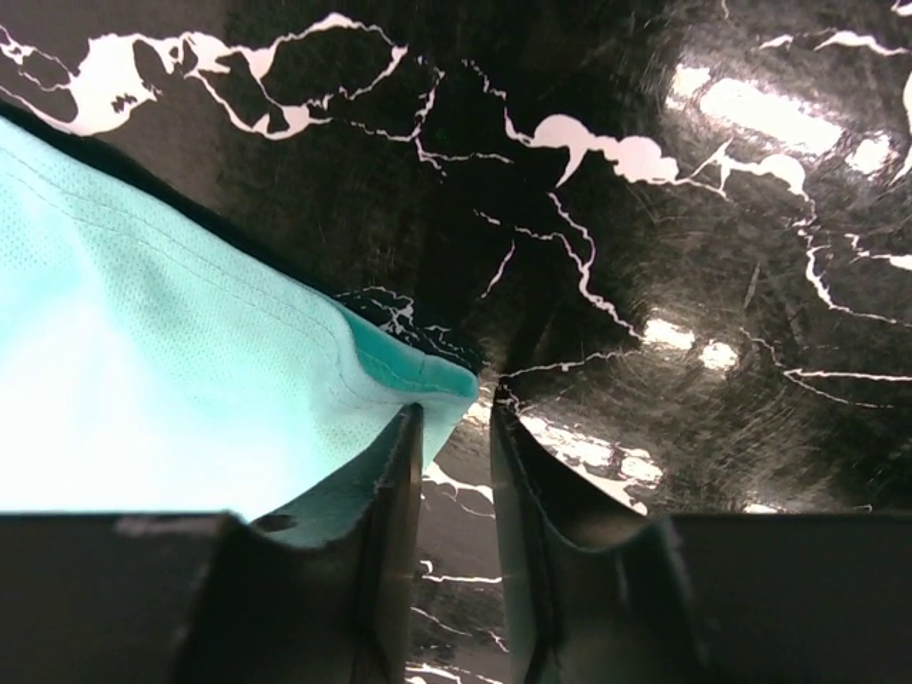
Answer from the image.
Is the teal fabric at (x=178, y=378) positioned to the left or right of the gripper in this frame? left
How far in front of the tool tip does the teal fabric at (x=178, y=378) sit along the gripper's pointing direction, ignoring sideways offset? 0.011 m
